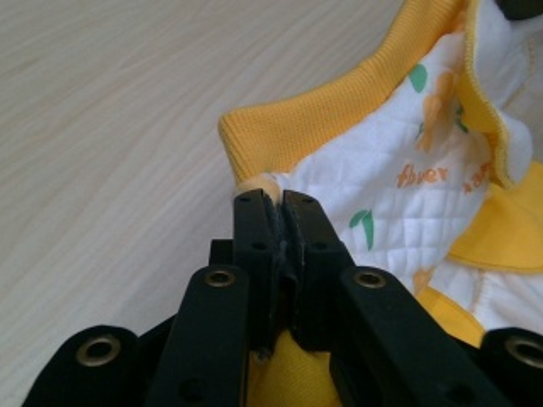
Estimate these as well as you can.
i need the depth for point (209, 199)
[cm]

21.6 centimetres.

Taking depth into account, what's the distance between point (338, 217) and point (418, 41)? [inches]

2.8 inches.

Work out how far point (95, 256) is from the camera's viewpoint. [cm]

19.2 centimetres.

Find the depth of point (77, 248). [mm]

193 millimetres.

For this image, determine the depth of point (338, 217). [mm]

110 millimetres.

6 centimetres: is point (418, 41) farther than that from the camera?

Yes.

